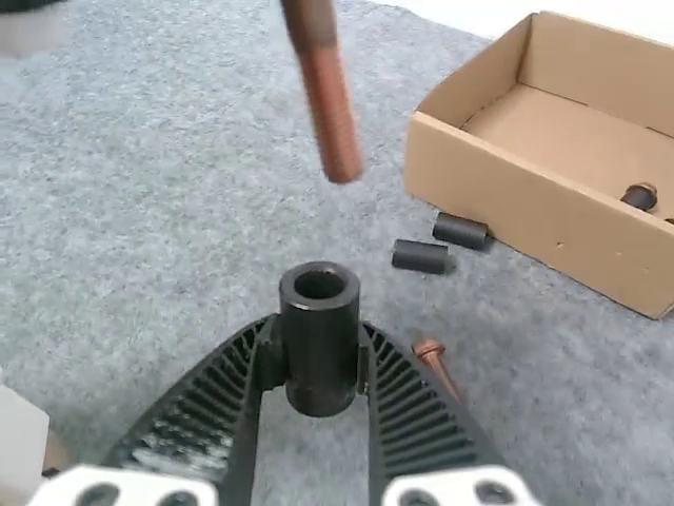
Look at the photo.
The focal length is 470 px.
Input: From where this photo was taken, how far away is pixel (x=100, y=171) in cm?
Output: 38 centimeters
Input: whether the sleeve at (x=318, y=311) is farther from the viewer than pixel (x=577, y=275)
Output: no
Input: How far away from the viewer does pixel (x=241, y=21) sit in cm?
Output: 53 centimeters
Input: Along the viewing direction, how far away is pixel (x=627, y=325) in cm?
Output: 29 centimeters
